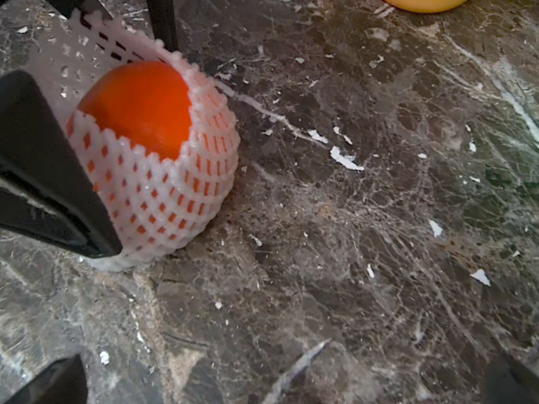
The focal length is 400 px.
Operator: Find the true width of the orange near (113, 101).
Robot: About 5 centimeters
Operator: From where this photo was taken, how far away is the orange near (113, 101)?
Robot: About 17 centimeters
